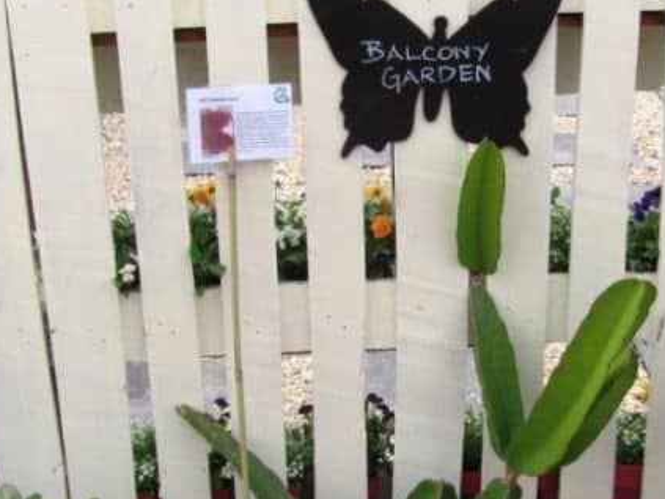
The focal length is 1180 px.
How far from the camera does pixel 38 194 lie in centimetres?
216

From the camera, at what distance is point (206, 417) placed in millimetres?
2267

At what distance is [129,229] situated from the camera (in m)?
2.34

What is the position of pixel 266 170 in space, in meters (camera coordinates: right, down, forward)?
(-0.12, -0.14, 2.17)

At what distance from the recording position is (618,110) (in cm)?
216

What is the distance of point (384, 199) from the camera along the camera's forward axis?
7.75 ft

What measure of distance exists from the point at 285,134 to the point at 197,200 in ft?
1.14

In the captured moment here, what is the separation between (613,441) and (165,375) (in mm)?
904

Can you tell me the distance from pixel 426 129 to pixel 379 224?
0.73ft

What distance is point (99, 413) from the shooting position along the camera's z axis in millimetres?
2325

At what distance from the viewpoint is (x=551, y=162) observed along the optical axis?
220 centimetres

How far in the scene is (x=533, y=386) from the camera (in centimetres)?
232

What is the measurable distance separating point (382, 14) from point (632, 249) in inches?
28.4

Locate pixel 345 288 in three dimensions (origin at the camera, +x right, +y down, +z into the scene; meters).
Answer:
(0.02, 0.07, 2.24)

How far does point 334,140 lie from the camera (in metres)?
2.15

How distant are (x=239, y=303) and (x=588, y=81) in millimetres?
767

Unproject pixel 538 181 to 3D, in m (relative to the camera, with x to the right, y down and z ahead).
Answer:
(0.39, -0.13, 2.20)

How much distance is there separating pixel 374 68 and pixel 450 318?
51cm
